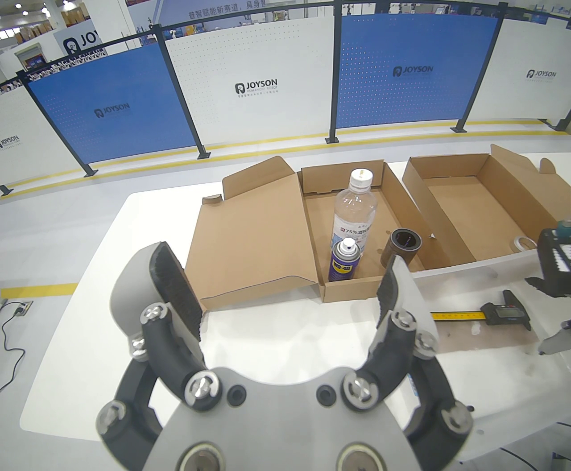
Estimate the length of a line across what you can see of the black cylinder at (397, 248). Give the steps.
True size ~ 4.8 cm
Edges: (386, 244), (414, 256)
Apparent size = sqrt((414 - 386)**2 + (256 - 244)**2) = 30 px
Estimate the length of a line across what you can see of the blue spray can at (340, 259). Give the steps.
True size ~ 4.2 cm
Edges: (330, 258), (358, 262)
Apparent size = sqrt((358 - 330)**2 + (262 - 258)**2) = 28 px
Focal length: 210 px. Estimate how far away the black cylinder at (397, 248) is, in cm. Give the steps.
Depth = focal length * true size / apparent size = 210 * 4.8 / 30 = 33.6 cm
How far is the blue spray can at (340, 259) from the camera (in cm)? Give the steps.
Depth = focal length * true size / apparent size = 210 * 4.2 / 28 = 31.5 cm
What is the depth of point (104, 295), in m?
0.431
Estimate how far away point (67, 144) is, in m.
2.295
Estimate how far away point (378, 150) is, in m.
2.156
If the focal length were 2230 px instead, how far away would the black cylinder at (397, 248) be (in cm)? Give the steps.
Depth = focal length * true size / apparent size = 2230 * 4.8 / 30 = 356.8 cm
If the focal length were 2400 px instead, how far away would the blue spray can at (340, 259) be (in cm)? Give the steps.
Depth = focal length * true size / apparent size = 2400 * 4.2 / 28 = 360.0 cm
